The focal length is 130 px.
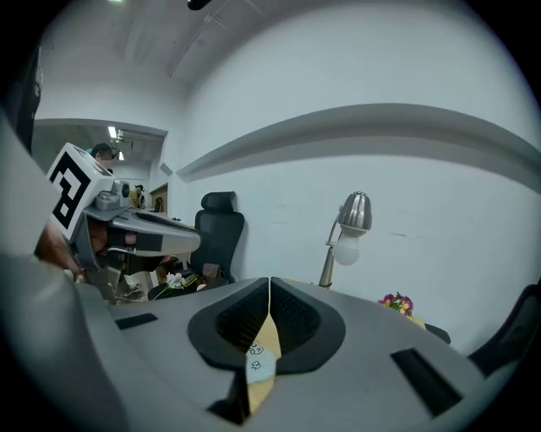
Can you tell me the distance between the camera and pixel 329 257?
35.5 centimetres

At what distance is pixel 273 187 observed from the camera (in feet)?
2.585

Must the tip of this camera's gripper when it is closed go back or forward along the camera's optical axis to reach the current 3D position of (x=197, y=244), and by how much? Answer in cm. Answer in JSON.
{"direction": "forward", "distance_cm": 3.2}

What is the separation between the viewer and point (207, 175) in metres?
1.265

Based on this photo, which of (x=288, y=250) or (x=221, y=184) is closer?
(x=288, y=250)

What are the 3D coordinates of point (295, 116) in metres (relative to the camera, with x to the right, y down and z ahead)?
(0.120, -0.464, 0.507)

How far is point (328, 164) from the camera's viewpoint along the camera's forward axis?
0.588 metres

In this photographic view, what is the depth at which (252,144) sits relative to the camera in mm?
829

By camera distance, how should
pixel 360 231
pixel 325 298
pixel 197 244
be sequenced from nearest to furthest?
pixel 325 298 → pixel 197 244 → pixel 360 231

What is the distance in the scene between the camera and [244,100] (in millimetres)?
698

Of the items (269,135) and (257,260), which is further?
(257,260)

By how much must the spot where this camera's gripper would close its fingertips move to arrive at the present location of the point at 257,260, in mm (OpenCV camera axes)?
(-85, 283, 797)

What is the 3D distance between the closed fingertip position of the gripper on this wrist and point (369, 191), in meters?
0.616

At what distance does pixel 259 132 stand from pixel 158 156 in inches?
174.98

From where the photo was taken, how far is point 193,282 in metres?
0.882

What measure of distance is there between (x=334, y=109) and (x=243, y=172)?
2.376 feet

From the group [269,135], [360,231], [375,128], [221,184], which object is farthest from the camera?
[221,184]

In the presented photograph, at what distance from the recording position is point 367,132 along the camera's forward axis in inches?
18.05

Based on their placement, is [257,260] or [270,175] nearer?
[270,175]

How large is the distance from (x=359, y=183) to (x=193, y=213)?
175.3 centimetres

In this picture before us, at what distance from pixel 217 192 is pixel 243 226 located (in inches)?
15.27

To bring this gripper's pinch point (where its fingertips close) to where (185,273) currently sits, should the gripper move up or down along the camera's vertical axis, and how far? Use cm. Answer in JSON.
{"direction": "down", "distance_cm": 45.9}

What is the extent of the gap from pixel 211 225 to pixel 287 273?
69.1 cm

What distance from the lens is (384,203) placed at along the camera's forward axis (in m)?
0.450

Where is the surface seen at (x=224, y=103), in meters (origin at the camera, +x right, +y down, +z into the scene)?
(-0.388, -0.954, 0.844)

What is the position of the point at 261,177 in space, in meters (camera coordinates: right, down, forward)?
(-0.056, -0.253, 0.838)

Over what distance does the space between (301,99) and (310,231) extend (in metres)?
0.673
